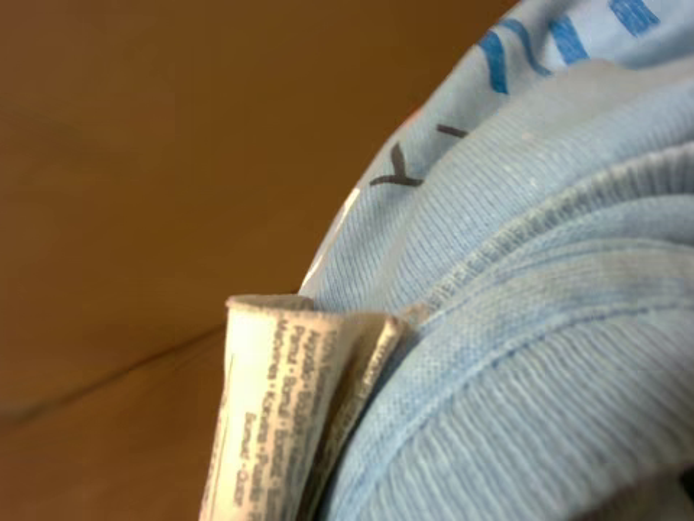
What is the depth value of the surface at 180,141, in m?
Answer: The depth is 0.326 meters.
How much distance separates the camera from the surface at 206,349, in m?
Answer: About 0.648 meters from the camera.
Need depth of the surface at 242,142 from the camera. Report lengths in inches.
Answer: I'd estimate 13.3 inches.
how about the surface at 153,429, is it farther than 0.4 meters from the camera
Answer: Yes.
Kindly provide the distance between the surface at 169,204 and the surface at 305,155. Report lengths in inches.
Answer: About 4.7 inches.
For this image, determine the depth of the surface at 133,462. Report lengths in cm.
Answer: Approximately 66.3 centimeters.
